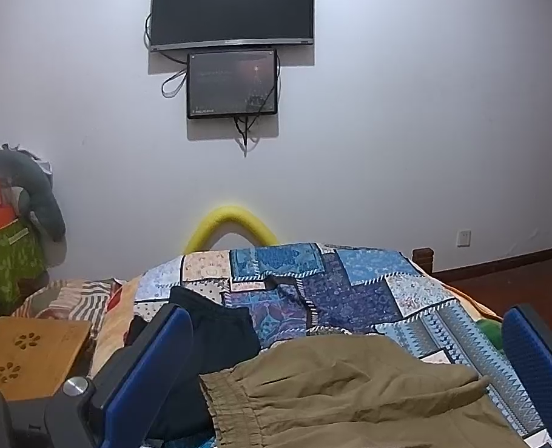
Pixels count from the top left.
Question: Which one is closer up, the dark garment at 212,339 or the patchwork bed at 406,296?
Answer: the dark garment

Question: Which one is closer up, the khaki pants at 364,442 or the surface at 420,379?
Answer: the khaki pants at 364,442

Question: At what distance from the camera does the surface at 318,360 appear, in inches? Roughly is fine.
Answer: around 22 in

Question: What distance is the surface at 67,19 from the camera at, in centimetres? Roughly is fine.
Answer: around 140 cm

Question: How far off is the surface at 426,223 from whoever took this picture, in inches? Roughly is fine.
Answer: around 73 in

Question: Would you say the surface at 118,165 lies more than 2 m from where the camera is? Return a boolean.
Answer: false

